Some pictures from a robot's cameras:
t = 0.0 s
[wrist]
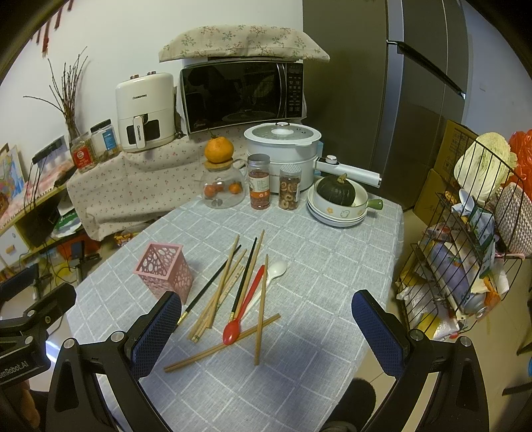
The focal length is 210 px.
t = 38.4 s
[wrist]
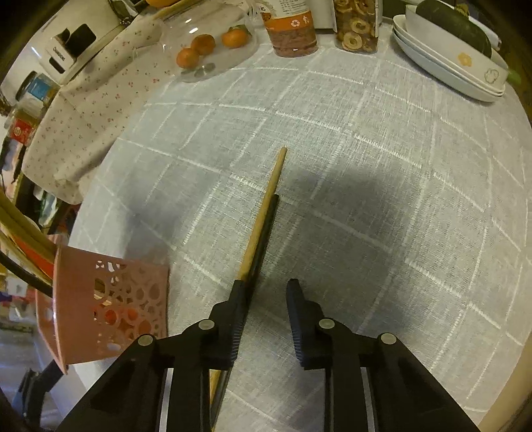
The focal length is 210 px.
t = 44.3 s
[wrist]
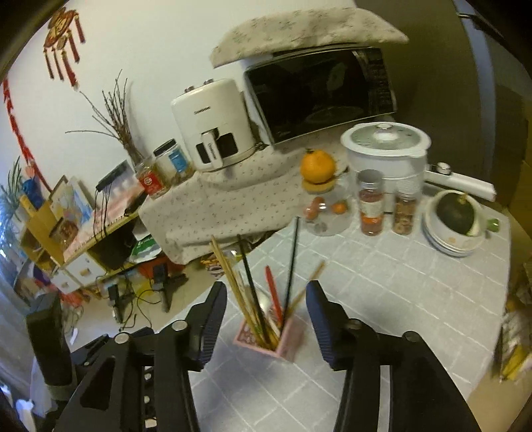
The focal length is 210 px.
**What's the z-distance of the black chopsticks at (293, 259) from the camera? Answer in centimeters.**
47.3 cm.

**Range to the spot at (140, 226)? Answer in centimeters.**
82.6 cm.

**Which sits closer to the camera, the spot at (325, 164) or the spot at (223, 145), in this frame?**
The spot at (325, 164).

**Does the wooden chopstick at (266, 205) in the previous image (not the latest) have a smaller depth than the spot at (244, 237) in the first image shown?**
Yes.

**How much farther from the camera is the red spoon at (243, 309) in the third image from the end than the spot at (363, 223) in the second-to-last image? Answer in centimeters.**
23.4 cm.

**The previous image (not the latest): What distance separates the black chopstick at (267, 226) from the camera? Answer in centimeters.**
13.6 cm.

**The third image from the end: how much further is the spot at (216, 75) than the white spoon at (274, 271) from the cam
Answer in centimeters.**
9.0 cm.

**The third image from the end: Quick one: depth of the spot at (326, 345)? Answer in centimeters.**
30.3 cm.

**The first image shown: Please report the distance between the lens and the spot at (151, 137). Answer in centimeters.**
59.5 cm.

